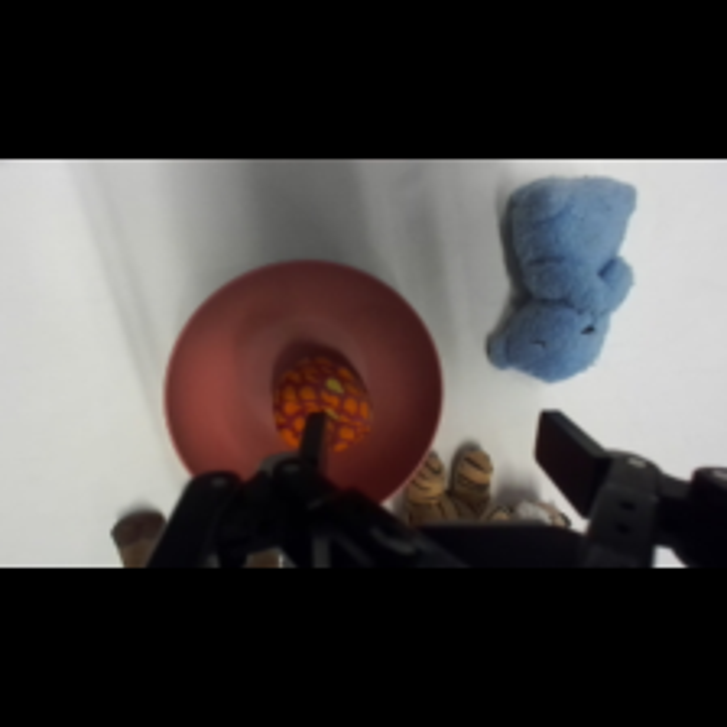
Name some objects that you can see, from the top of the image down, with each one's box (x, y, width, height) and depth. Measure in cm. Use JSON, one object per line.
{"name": "blue teddy bear", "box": [490, 179, 146, 204], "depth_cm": 25.8}
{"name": "red bowl", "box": [166, 263, 275, 240], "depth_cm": 28.9}
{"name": "brown striped plush toy", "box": [402, 448, 169, 78], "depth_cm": 31.7}

